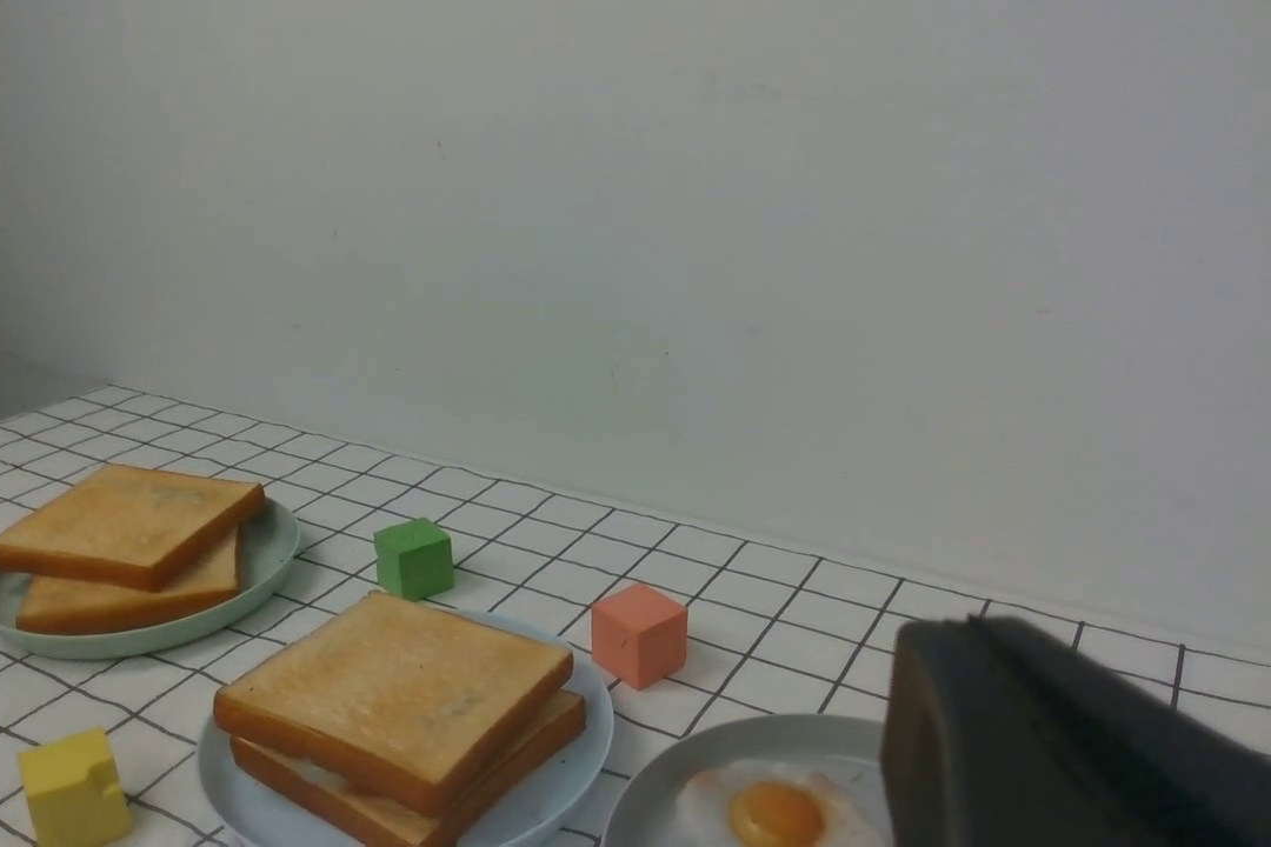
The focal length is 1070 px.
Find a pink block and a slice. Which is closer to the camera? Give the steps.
Pink block: pixel (636, 615), depth ~ 53.8 cm
Slice: pixel (394, 698), depth ~ 46.2 cm
Compare the depths: 46.2 < 53.8
Answer: slice
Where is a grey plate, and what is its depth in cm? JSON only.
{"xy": [824, 742], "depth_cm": 47.9}
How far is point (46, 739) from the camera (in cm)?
51.6
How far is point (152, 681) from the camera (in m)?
0.556
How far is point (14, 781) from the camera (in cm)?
48.7
